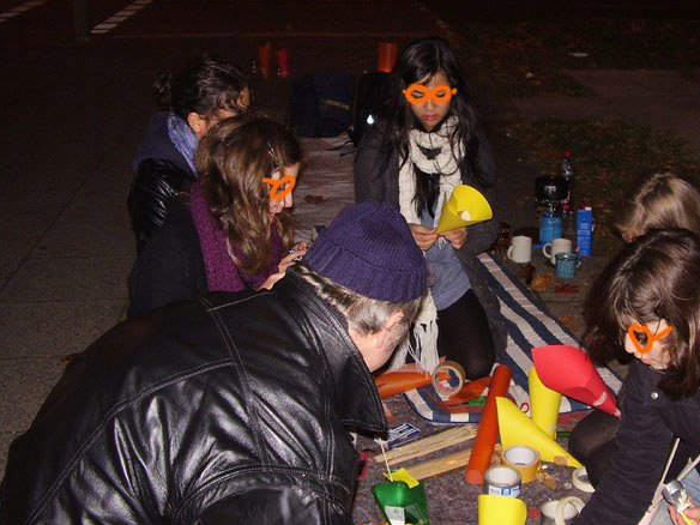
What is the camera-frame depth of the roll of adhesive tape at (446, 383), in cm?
459.0
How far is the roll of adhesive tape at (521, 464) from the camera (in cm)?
382.2
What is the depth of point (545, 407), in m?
4.145
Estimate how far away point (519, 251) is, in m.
6.328
